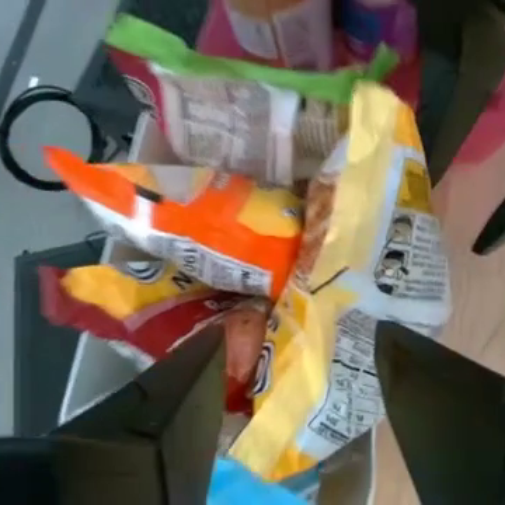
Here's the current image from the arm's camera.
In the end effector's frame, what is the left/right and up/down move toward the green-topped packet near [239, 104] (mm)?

16 mm to the left, 51 mm up.

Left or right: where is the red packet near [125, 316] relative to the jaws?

Left.

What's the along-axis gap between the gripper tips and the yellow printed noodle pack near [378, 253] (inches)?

0.7 in.

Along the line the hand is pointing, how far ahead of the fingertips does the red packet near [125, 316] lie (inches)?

1.7 in.

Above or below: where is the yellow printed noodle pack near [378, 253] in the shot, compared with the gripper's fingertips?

Above.

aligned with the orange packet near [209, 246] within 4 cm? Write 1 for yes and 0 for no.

1

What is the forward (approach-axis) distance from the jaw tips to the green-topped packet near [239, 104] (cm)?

8.4 cm.

